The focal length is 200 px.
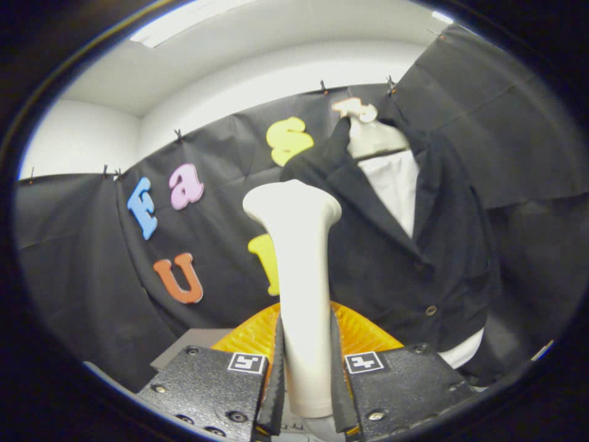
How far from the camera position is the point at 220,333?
488 millimetres

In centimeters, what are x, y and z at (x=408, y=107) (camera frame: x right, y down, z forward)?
(51.1, -61.0, 64.6)

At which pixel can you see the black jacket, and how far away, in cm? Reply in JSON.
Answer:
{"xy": [403, 245], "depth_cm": 29.4}

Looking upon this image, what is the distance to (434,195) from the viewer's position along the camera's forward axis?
0.288m

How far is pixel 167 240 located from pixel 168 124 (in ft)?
2.498

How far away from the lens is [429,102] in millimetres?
502

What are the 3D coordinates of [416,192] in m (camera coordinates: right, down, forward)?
(0.220, -0.061, 0.305)

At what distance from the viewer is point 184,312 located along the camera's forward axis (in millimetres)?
827

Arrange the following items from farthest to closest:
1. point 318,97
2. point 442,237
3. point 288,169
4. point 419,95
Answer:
point 318,97 > point 419,95 > point 288,169 > point 442,237

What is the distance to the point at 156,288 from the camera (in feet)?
2.732

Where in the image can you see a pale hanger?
(369, 132)

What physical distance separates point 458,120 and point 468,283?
0.616 meters

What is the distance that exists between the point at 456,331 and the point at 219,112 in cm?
130.7

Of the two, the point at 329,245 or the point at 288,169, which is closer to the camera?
the point at 329,245

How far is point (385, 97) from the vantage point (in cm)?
74.6

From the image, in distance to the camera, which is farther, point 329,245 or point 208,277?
point 208,277

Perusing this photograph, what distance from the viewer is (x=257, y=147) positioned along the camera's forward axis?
79.2cm

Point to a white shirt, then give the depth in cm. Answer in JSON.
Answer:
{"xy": [397, 185], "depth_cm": 31.8}

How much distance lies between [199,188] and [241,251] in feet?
1.237

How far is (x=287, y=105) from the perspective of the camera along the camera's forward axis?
2.565ft
